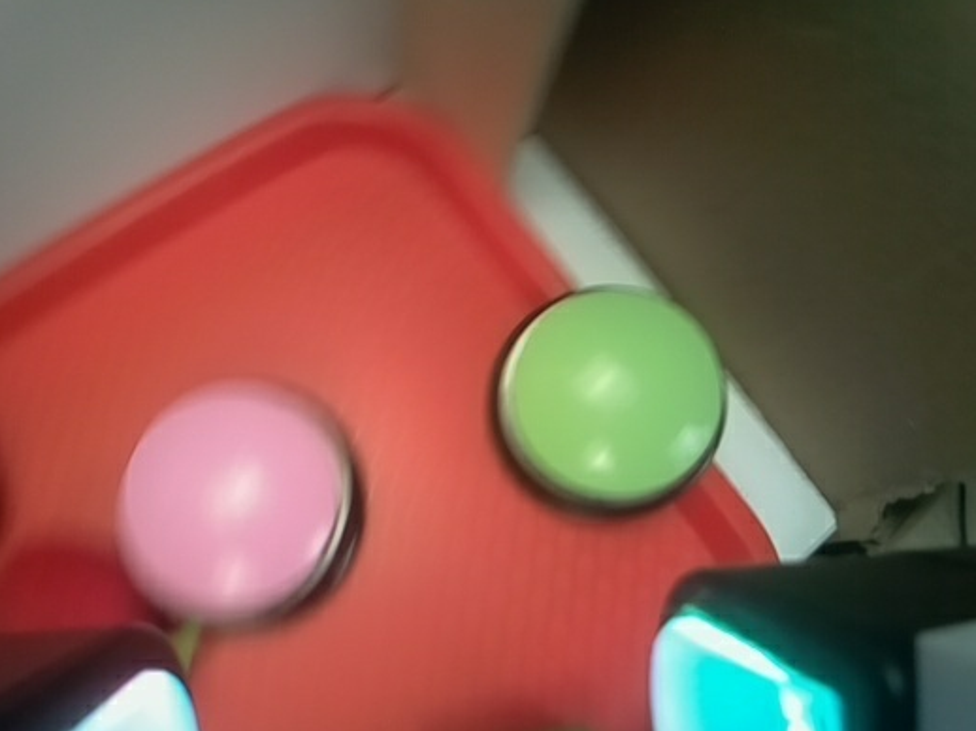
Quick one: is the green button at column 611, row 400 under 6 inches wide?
Yes

